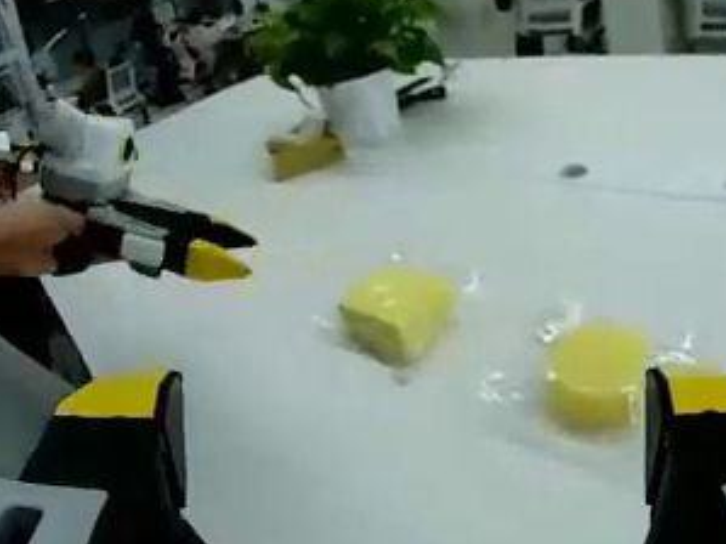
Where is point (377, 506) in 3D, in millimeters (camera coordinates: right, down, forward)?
(6, 165, 332)

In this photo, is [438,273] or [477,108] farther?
[477,108]

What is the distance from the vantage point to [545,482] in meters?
0.306

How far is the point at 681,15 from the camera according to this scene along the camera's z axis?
8.214 feet

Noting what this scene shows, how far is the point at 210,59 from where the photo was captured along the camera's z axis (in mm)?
5108

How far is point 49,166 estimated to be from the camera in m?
0.337

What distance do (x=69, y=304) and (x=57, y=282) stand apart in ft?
0.382

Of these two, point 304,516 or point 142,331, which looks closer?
point 304,516

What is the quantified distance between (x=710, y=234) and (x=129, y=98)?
577.6cm

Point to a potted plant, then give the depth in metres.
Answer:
(348, 42), 0.812 metres

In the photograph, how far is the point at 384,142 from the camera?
3.034 ft

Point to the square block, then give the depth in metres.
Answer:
(399, 312), 0.440 metres

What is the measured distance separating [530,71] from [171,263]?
3.216ft

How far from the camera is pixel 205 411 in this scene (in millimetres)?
457

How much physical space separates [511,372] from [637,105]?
0.597 metres

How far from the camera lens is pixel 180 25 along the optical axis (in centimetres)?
490.8

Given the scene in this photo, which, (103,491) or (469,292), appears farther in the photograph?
(469,292)

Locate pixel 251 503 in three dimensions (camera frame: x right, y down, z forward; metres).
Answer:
(-0.086, 0.180, 0.357)

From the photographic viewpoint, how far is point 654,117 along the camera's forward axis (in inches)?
26.88
